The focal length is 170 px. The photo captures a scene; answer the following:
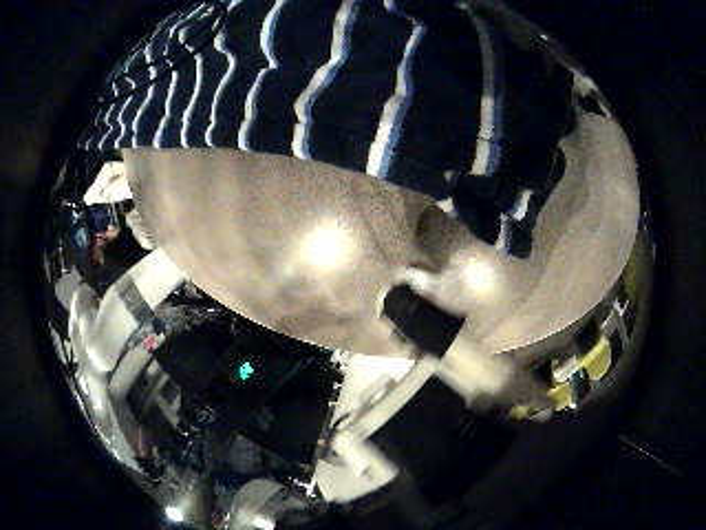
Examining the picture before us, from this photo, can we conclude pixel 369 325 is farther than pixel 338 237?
Yes

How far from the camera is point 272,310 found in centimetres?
12.6

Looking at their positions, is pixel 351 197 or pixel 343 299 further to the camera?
pixel 343 299

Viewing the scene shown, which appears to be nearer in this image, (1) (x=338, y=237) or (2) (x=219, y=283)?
(1) (x=338, y=237)

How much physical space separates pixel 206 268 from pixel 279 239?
107mm

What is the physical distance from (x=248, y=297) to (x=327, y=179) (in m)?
0.118

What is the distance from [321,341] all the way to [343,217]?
0.358 ft

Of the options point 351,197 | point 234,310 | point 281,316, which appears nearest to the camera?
point 351,197

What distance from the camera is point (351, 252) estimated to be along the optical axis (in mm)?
77

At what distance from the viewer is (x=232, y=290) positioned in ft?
0.427

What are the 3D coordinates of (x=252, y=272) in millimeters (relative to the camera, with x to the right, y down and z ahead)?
(-66, 8, 107)

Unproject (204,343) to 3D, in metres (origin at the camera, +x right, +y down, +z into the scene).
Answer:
(-0.312, 0.180, 0.266)

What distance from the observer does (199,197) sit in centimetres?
8.5

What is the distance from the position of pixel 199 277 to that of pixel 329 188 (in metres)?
0.179

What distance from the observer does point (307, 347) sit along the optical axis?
0.276 metres

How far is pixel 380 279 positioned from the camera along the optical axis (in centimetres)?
8.1

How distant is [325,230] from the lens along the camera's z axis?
0.246 feet

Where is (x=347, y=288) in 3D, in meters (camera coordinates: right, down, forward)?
(0.000, 0.015, 0.090)

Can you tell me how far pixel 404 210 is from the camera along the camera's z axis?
0.200 ft

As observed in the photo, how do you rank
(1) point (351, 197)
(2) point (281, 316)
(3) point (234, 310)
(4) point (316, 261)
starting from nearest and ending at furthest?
(1) point (351, 197) < (4) point (316, 261) < (2) point (281, 316) < (3) point (234, 310)

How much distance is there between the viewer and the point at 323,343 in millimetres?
133

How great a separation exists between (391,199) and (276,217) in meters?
0.055

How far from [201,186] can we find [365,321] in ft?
0.452
